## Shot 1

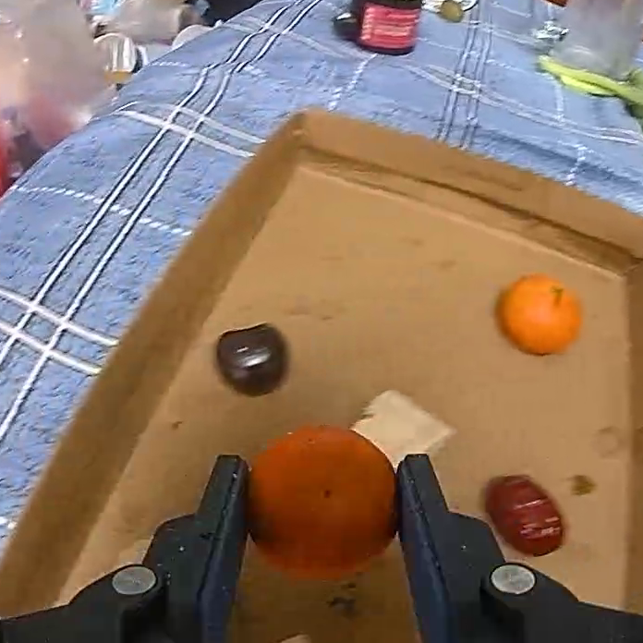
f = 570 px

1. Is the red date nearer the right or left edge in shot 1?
Right.
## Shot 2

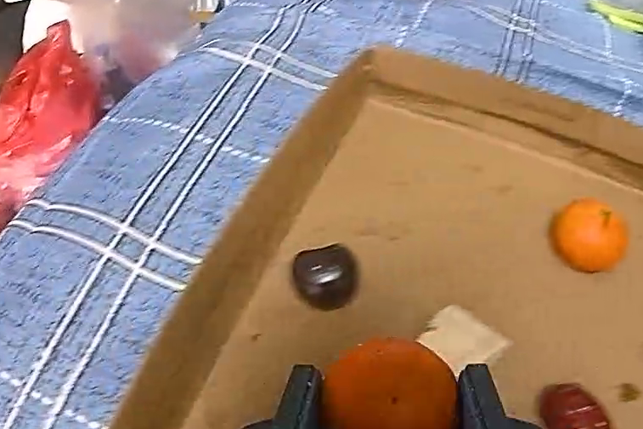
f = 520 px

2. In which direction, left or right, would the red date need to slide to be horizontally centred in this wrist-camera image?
Left.
